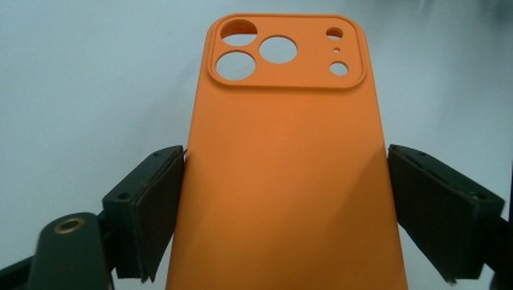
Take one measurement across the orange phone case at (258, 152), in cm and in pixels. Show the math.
Actual span: about 6.6 cm
Edges: (188, 152), (385, 152)
Span in pixels = 385 - 188 = 197 px
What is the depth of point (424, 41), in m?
0.24
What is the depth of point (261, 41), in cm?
10.6
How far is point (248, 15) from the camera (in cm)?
11.2
